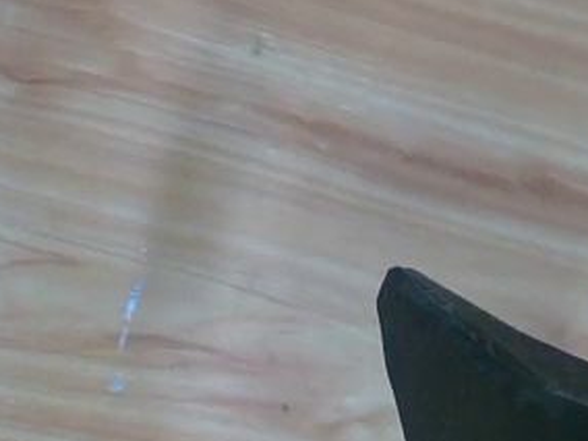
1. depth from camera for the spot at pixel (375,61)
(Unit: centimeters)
31.1 cm from the camera.
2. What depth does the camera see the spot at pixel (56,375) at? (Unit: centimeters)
Around 29.1 cm.
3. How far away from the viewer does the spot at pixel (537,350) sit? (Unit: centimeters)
Roughly 11.0 cm.
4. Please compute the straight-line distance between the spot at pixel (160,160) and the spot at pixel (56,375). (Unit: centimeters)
They're about 8.8 cm apart.
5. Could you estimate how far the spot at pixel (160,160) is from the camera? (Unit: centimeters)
29.4 cm, roughly.
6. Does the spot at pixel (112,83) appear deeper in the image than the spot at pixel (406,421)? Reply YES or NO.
YES
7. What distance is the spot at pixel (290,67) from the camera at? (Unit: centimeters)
I'd say 30.3 cm.
